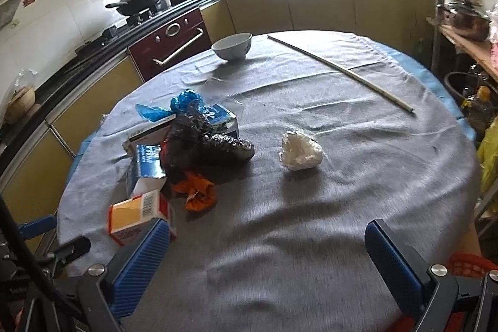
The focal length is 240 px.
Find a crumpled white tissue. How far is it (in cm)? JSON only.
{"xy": [301, 153], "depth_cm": 28.5}
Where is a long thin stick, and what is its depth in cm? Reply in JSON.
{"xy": [351, 74], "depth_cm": 43.3}
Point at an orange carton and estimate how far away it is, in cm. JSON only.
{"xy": [135, 218], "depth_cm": 24.1}
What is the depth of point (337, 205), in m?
0.249
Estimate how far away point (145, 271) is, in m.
0.085
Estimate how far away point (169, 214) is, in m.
0.274
